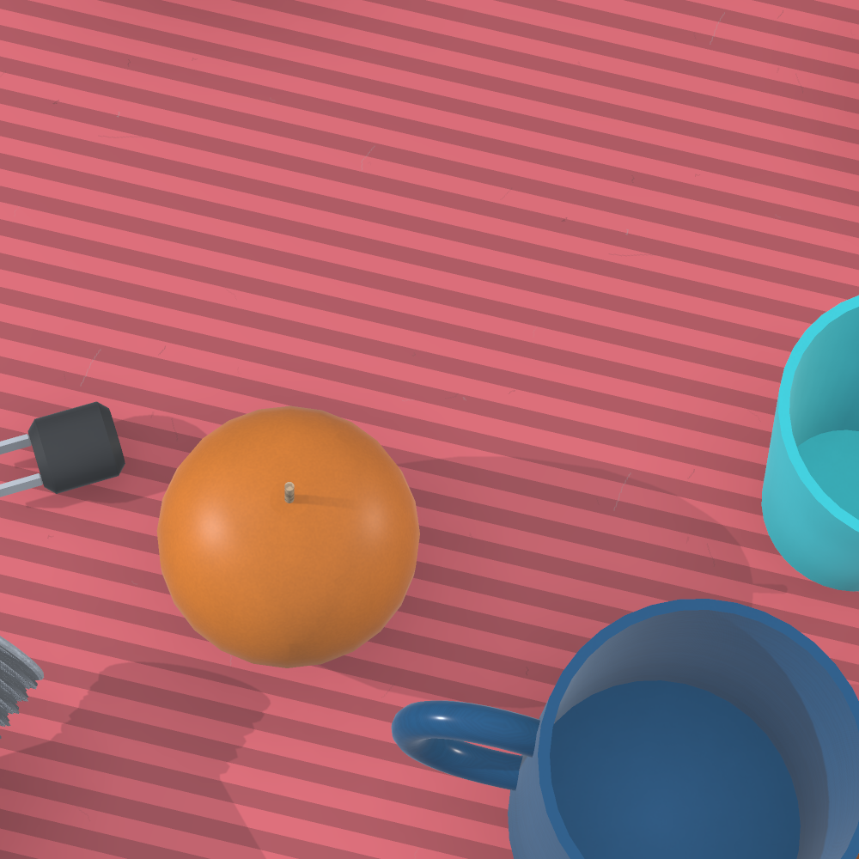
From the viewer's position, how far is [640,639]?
58.9cm

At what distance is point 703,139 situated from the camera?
2.317 feet

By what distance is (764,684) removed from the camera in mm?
607

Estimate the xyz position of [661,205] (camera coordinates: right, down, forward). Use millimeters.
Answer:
(73, -70, 697)

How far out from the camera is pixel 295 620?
587 millimetres

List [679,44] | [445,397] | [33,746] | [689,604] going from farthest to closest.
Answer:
[679,44] > [445,397] > [33,746] > [689,604]

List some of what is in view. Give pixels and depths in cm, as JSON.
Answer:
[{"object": "charger", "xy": [69, 449], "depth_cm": 63.7}]

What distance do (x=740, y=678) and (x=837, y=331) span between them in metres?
0.100

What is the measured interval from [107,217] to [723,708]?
239 millimetres

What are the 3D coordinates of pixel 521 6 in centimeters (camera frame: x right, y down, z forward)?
(3.0, -13.7, 71.9)

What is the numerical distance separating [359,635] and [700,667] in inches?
3.83

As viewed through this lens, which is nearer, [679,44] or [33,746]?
[33,746]

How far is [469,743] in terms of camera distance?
610 millimetres

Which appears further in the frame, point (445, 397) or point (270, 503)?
point (445, 397)

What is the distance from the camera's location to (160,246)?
68.1 centimetres

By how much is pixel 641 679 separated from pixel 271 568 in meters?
0.121

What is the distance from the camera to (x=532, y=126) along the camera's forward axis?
2.309 feet

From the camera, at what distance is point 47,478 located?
0.638 m
